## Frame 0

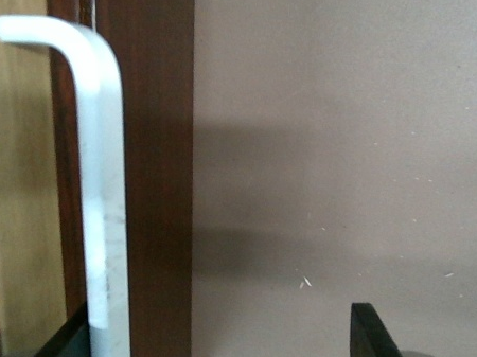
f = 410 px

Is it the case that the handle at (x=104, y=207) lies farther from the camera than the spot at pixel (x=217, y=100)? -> nope
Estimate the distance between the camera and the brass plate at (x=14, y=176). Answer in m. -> 0.136
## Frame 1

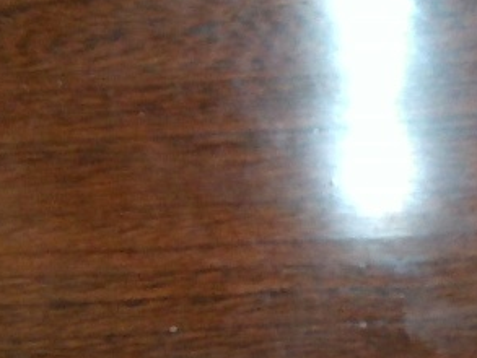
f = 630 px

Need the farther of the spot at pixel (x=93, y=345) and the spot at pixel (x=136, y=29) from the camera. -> spot at pixel (x=136, y=29)
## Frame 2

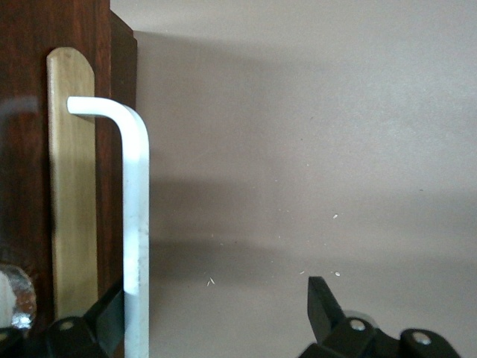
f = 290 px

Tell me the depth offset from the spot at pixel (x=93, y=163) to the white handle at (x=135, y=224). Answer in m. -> -0.029
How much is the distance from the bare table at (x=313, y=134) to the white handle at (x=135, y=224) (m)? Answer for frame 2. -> 0.183
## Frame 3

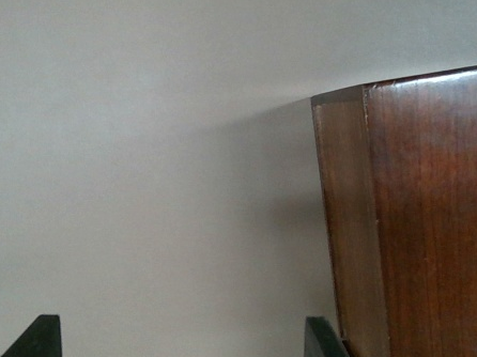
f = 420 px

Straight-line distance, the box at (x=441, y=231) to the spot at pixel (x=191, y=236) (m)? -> 0.320
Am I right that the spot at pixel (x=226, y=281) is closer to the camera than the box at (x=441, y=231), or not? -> nope
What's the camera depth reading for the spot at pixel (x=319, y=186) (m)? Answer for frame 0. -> 0.258
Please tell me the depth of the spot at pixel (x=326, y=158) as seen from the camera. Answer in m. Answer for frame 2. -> 0.258
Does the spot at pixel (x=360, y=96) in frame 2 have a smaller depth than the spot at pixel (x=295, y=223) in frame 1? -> nope
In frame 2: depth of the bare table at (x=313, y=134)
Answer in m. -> 0.257
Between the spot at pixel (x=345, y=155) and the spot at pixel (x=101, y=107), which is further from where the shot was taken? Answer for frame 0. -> spot at pixel (x=345, y=155)
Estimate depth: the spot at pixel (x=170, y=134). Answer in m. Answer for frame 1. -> 0.120
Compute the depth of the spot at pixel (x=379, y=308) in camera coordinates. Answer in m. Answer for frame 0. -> 0.262
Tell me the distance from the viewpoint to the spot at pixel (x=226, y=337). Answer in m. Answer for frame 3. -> 0.593
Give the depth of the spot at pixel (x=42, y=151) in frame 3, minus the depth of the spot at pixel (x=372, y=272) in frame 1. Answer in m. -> 0.444
